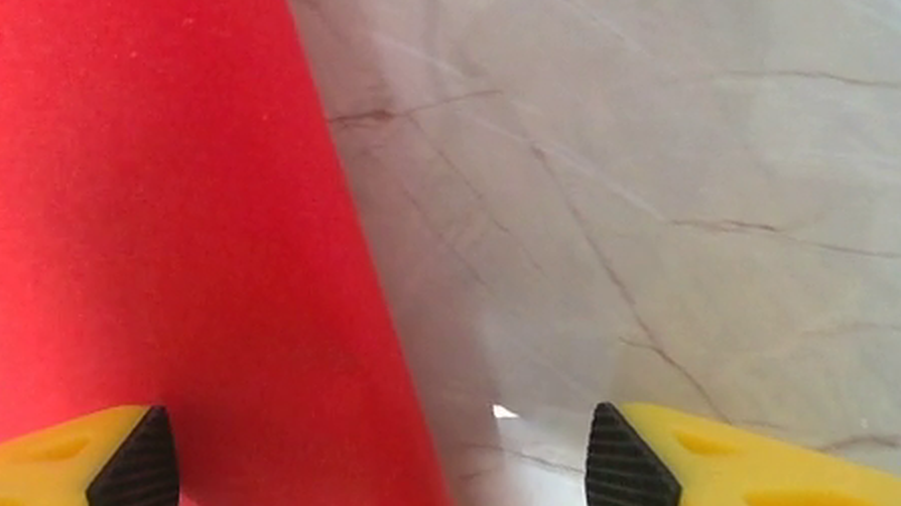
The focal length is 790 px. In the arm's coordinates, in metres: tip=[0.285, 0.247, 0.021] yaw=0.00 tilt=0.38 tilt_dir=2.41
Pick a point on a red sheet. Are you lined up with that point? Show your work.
Red sheet: pixel (39, 192)
Where the gripper would land: (388, 428)
Error right in the image ≈ -0.042 m
Error up in the image ≈ 0.028 m
Image right, in the arm's axes = (cos(yaw), sin(yaw)) = (cos(0.00), sin(0.00)) = (1.000, 0.000)
Image up, in the arm's axes = (-sin(yaw), cos(yaw)) = (0.000, 1.000)
Move = error right · image right + error up · image up = -0.042 · (1.000, 0.000) + 0.028 · (0.000, 1.000) = (-0.042, 0.028) m
Goal = tip + move = (0.285, 0.247) + (-0.042, 0.028) = (0.243, 0.275) m
Length of the move = √((-0.042)² + 0.028²) = 0.050 m
Lined up (within 0.02 m)? 0.050 ≥ 0.02, so no
